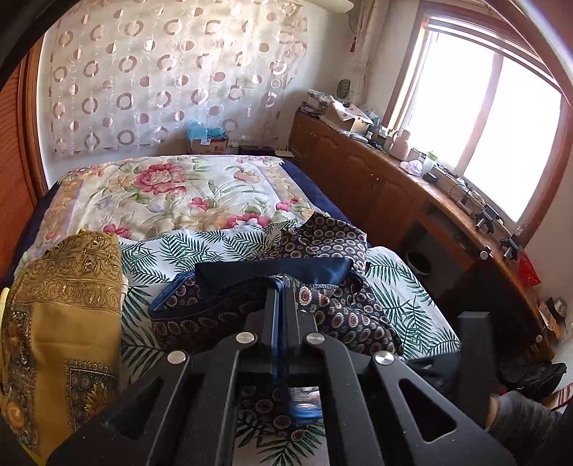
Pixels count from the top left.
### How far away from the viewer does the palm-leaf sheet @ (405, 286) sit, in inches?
14.8 in

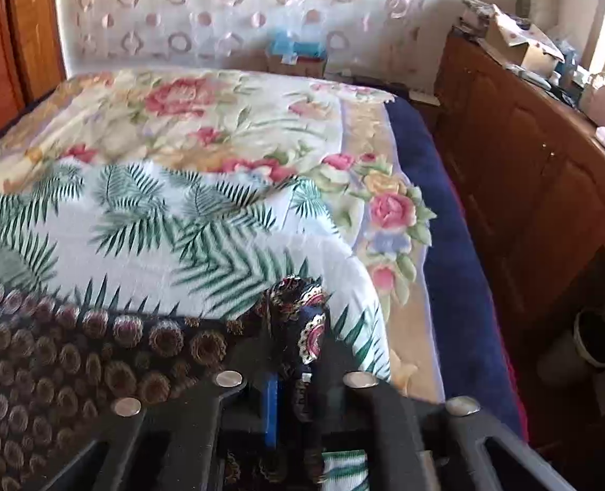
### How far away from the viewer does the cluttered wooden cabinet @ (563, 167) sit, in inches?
33.5 in

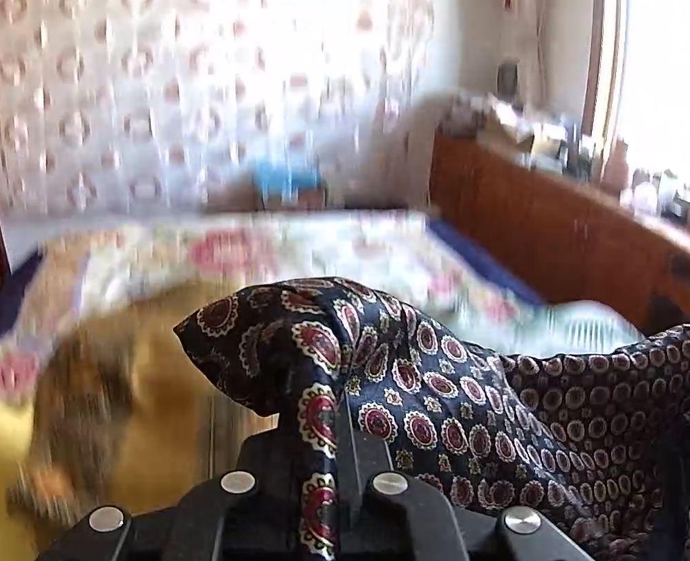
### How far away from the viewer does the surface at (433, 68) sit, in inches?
82.5 in

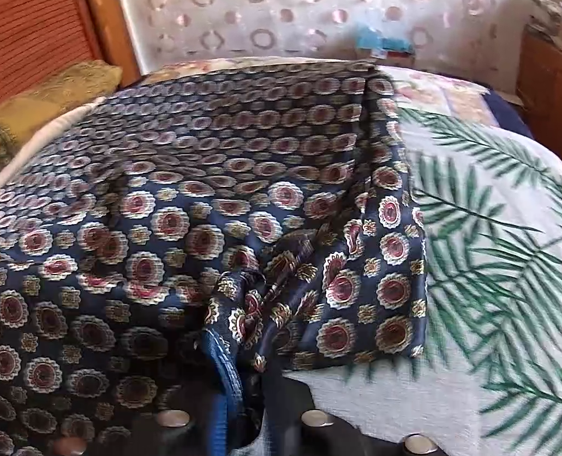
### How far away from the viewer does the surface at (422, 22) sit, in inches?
60.4 in

